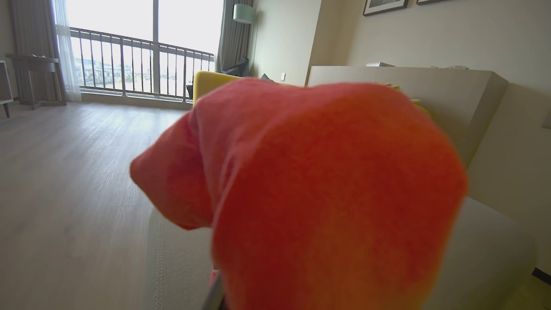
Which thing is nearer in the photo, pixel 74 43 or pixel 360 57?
pixel 360 57

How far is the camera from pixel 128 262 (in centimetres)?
69.8

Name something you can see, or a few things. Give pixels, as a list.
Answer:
- cabinet (404, 86)
- seat (482, 249)

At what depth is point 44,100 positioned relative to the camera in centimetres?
226.7

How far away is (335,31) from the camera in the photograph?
1993 mm

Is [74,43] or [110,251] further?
[74,43]

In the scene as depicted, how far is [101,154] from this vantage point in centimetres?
140.3

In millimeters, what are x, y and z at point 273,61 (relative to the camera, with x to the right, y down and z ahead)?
(-10, -1111, 2548)

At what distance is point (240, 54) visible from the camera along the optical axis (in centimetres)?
334.6

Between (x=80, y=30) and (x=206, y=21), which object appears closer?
(x=80, y=30)

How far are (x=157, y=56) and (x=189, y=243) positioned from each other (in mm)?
3494

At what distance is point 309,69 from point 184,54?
219.3cm

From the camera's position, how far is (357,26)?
5.968 feet

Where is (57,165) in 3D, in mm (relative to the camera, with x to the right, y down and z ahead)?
(-1250, 68, 1177)

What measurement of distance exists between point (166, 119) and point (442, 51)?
2.594 m

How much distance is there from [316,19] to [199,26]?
82.76 inches

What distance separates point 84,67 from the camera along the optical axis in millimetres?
2693

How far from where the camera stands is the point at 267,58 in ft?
8.915
